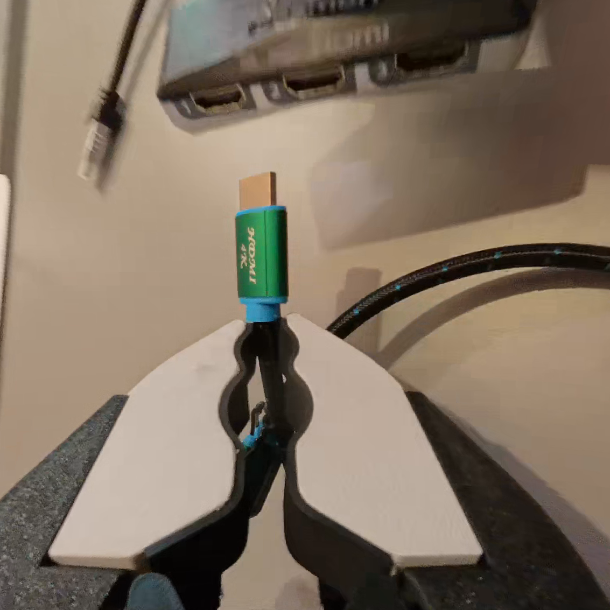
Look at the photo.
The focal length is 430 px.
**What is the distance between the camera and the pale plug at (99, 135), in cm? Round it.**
About 29 cm

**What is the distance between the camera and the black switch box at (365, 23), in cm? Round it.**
About 11 cm

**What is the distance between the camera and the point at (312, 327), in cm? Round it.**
About 12 cm

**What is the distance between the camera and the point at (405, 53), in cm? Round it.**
About 11 cm

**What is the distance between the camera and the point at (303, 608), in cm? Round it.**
About 16 cm

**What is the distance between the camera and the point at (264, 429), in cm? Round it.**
About 13 cm

